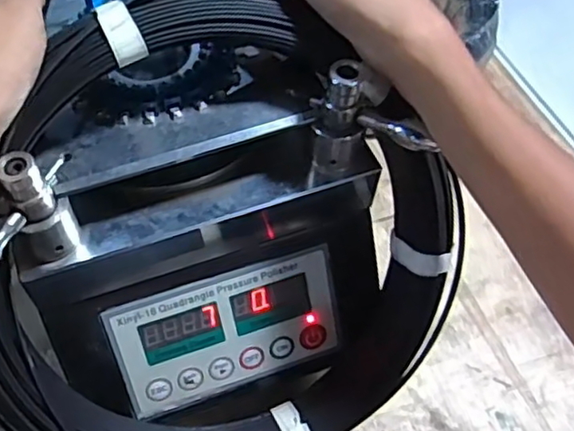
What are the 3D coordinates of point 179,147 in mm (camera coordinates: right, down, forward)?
(-59, -37, 338)

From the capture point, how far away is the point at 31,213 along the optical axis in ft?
1.009

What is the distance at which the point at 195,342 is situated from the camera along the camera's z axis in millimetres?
404

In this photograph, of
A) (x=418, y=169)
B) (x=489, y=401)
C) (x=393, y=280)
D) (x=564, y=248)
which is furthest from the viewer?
(x=489, y=401)

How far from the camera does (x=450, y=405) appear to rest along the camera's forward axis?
54.1 cm

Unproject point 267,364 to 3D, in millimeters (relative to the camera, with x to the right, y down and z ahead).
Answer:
(-14, 103, 428)

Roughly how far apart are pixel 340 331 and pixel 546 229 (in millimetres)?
176

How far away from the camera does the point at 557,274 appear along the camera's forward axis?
12.35 inches

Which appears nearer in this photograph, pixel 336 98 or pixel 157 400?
pixel 336 98

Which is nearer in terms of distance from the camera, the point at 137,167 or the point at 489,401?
the point at 137,167

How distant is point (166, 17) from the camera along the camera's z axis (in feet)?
1.036

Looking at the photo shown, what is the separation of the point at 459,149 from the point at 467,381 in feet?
0.985

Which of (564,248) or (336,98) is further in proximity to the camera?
(336,98)

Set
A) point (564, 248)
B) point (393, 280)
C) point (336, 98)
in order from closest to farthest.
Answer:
1. point (564, 248)
2. point (336, 98)
3. point (393, 280)

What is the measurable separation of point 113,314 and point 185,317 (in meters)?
0.047

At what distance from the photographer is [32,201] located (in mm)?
304

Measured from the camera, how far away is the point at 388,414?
534mm

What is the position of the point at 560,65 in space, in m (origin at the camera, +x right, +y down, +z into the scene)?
(0.338, -0.186, 0.824)

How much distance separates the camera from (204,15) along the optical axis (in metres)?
0.321

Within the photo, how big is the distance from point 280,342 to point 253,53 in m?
0.191

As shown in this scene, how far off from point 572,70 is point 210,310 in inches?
24.64

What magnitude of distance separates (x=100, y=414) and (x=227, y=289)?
0.113 m

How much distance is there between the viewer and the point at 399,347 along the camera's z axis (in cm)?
43.3
